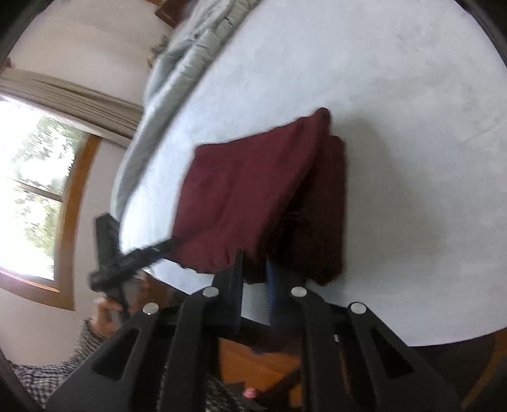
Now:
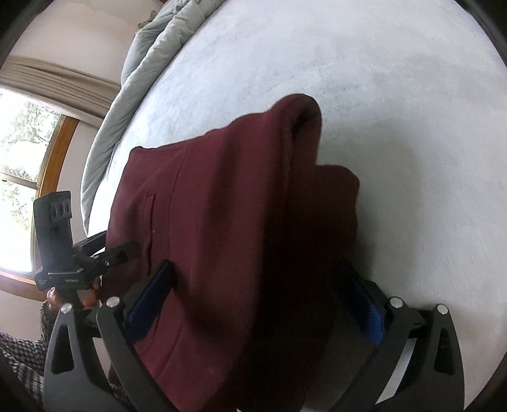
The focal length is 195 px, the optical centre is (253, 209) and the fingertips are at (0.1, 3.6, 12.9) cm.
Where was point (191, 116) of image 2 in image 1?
[237, 127]
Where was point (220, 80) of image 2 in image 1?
[259, 102]
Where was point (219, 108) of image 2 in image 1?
[263, 120]
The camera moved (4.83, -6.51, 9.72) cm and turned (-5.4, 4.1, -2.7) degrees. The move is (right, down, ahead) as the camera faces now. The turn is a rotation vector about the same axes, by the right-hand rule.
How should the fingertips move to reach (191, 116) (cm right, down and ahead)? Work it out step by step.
Same point in image 1: (237, 127)
Lens distortion: too large to triangulate
Depth ≈ 27.4 cm
Right of the camera ≈ -10.0 cm
Down from the camera ≈ -14.9 cm
Offset = (right, down, depth) − fingertips = (-10.0, -14.9, 27.4) − (0.1, 3.6, 12.9) = (-10.1, -18.5, 14.5) cm
Would the fingertips close on that exact spot? no
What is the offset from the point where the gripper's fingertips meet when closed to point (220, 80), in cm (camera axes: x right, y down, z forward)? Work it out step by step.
Same point in image 1: (259, 102)
Lens distortion: too large to triangulate
Depth ≈ 25.0 cm
Right of the camera ≈ -5.2 cm
Down from the camera ≈ -19.9 cm
Offset = (right, down, depth) − fingertips = (-5.2, -19.9, 25.0) − (0.1, 3.6, 12.9) = (-5.3, -23.5, 12.1) cm
Would the fingertips close on that exact spot? no
